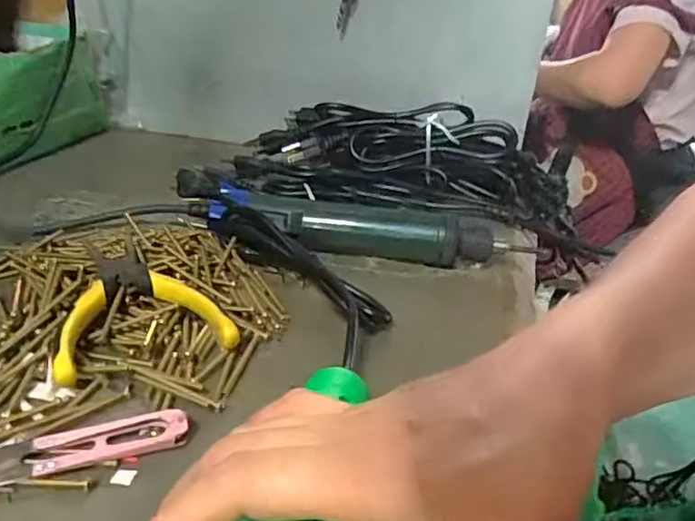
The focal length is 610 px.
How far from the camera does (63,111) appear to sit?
2.150ft

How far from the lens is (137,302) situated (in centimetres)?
38.6

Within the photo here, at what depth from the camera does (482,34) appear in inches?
24.06

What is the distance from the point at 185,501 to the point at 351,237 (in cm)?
31.5

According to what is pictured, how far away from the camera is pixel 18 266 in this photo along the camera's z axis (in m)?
0.405

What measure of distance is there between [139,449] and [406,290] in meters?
0.234

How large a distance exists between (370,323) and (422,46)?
350mm

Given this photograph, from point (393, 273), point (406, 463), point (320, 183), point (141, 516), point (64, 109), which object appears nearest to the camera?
point (406, 463)

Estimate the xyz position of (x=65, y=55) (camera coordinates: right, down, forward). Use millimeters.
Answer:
(-287, -209, 604)

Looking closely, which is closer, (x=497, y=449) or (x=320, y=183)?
(x=497, y=449)

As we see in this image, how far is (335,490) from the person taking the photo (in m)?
0.169

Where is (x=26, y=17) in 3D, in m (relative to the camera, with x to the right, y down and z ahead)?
(-0.396, -0.301, 0.731)

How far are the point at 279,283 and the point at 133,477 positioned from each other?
0.187 m

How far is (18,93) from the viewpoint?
1.910ft

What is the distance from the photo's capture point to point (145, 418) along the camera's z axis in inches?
11.35

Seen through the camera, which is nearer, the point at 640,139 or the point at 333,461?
the point at 333,461

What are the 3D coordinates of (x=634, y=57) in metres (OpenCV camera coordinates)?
(0.415, -0.294, 0.902)

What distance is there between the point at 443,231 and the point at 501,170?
170 mm

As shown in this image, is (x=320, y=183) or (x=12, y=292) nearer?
(x=12, y=292)

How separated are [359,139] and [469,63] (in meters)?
0.136

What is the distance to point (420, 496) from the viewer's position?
0.541 feet

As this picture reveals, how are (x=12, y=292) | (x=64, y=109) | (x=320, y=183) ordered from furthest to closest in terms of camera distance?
1. (x=64, y=109)
2. (x=320, y=183)
3. (x=12, y=292)

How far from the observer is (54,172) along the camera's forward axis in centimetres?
56.9
